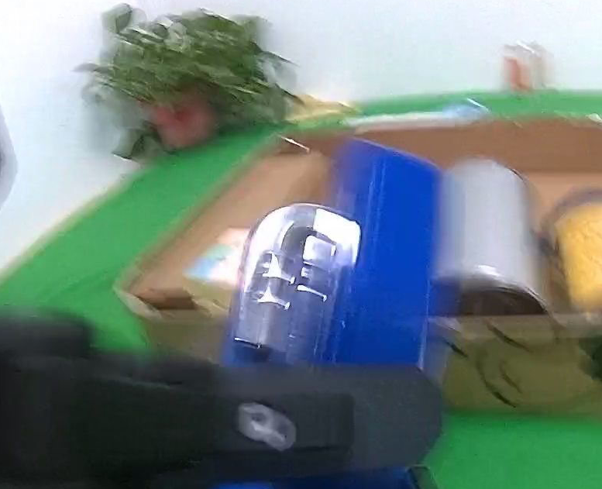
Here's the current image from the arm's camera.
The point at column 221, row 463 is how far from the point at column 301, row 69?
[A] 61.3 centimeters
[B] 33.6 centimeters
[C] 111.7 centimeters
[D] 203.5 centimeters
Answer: C
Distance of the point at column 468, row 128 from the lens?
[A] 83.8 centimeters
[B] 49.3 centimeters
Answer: B
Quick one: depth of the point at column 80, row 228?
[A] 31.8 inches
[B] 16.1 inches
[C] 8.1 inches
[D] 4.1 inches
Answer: A
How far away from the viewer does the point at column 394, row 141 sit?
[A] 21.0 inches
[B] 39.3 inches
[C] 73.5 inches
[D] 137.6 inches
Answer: A
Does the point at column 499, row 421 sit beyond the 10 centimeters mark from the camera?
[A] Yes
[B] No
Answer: A
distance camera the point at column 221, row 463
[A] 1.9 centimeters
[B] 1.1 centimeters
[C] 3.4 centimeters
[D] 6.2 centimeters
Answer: D
